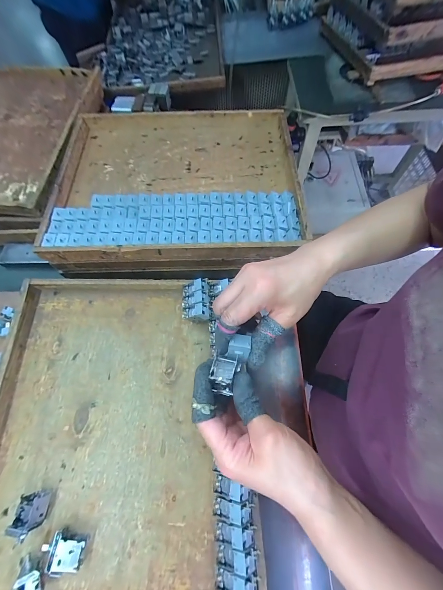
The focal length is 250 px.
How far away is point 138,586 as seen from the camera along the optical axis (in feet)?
1.083

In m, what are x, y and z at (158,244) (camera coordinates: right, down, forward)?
(-0.112, -0.091, 0.448)

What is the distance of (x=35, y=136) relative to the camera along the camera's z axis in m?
0.632

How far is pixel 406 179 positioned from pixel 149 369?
160.6cm

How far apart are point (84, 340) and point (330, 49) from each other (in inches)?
43.51

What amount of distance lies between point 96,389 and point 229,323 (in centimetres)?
30.5

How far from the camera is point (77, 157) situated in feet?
1.851

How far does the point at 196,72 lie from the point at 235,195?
2.027 feet

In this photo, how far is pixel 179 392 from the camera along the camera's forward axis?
0.433m

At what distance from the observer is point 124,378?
43.2 centimetres

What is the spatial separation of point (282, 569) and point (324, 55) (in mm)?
1276

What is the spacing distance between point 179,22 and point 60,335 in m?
1.121

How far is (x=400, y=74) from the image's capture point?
66.6 cm

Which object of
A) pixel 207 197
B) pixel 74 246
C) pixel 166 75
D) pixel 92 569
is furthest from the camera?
pixel 166 75

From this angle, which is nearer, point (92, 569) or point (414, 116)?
point (92, 569)

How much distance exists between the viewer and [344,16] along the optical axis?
2.325 feet

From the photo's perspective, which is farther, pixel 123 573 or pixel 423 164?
pixel 423 164

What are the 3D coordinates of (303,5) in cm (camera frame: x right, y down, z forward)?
(28.0, -98.4, 85.5)

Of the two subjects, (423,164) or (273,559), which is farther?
(423,164)

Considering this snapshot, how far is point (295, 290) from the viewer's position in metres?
0.247

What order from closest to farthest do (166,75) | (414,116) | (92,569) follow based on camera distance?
(92,569)
(414,116)
(166,75)

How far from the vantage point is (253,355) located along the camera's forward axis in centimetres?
25.8

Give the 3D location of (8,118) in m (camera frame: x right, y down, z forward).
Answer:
(-0.553, -0.458, 0.652)
